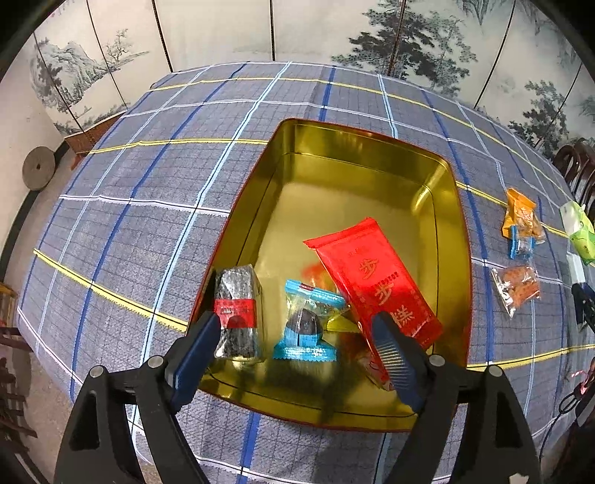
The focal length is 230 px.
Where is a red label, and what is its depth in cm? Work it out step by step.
Pixel: (236, 313)
Edges: (234, 299), (235, 328)
Apparent size = sqrt((235 - 234)^2 + (328 - 299)^2) = 29 px
True size: about 1.8 cm
Depth = focal length * true size / apparent size = 230 * 1.8 / 29 = 14.3 cm
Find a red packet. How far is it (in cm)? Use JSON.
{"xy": [364, 266], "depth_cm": 14.5}
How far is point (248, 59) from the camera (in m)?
0.725
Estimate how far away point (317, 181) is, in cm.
22.3
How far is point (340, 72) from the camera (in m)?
0.369
